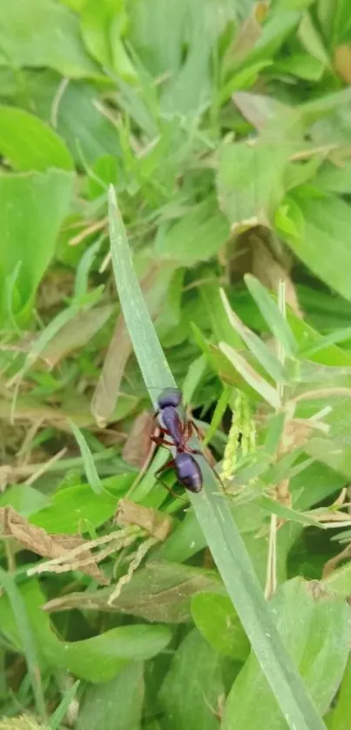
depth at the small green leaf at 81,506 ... 141 mm
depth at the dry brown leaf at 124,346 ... 147 mm
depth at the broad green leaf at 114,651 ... 138 mm
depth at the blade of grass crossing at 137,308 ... 131 mm
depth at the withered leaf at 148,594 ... 139 mm
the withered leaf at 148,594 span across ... 6 mm
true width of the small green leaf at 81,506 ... 5 mm
